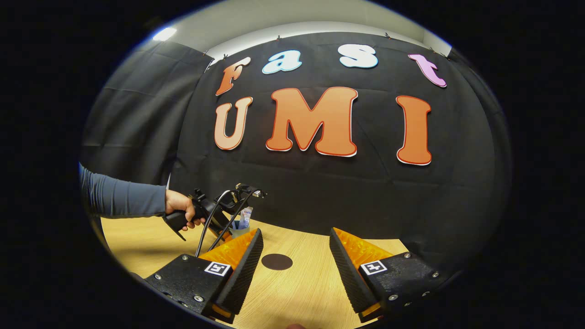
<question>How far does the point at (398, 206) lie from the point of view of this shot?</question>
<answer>Its depth is about 40.9 centimetres.</answer>
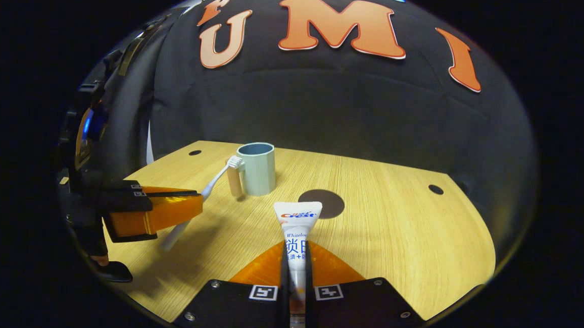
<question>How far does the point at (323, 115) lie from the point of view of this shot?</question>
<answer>Its depth is about 45.0 centimetres.</answer>
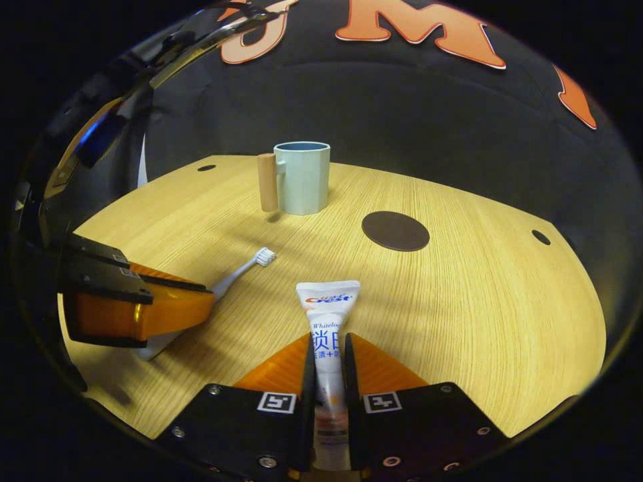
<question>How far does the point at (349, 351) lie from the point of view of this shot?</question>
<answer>Its depth is about 11.1 centimetres.</answer>
